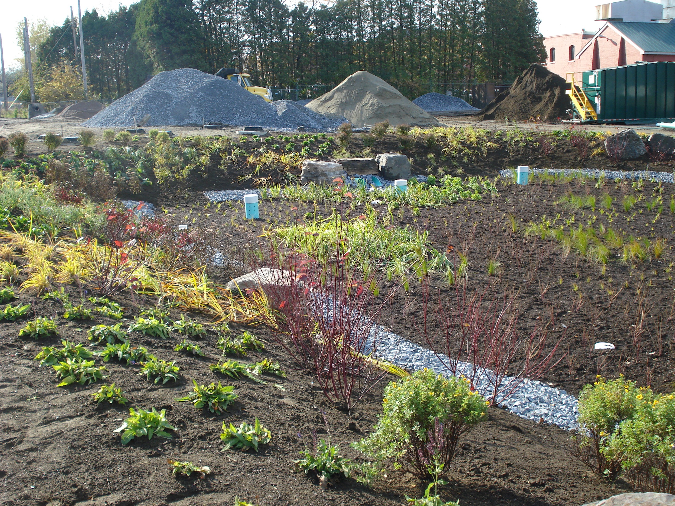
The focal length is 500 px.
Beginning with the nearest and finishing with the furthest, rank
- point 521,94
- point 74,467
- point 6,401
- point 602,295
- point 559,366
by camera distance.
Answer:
point 74,467
point 6,401
point 559,366
point 602,295
point 521,94

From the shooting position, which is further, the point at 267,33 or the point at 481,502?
the point at 267,33

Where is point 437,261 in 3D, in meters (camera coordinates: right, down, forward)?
(1.12, 0.09, 5.60)

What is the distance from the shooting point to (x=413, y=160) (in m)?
12.6

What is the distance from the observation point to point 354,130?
16734mm

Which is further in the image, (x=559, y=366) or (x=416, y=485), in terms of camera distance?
(x=559, y=366)

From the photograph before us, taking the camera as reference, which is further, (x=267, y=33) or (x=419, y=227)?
(x=267, y=33)

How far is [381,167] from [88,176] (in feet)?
19.9

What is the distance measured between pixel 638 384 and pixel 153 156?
9713 millimetres

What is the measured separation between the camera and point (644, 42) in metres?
30.5

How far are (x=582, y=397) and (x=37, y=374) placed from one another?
9.57 ft

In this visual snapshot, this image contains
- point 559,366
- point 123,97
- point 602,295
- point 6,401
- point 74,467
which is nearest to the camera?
point 74,467

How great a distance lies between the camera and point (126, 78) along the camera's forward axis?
44.1m

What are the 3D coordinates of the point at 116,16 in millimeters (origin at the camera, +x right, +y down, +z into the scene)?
(-18725, -20044, 42625)

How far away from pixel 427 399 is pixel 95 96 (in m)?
40.2

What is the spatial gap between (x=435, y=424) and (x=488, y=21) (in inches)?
1641

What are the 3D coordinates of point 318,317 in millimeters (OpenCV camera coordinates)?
(-128, 441, 3422)

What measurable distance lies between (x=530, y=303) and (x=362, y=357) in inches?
77.9

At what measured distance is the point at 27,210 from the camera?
5.72 meters

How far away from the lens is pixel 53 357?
282 cm

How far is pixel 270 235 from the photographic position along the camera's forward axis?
19.1 ft

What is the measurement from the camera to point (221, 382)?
2.93 m

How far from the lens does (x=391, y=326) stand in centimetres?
451
